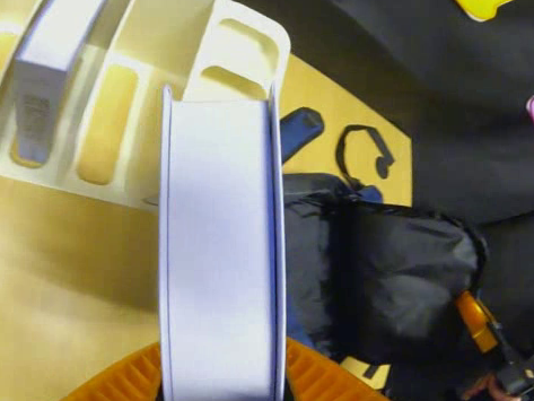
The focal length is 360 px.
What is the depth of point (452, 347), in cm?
41.4
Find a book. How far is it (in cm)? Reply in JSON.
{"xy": [218, 279], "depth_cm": 10.0}
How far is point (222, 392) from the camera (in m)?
0.093
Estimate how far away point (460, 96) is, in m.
0.575
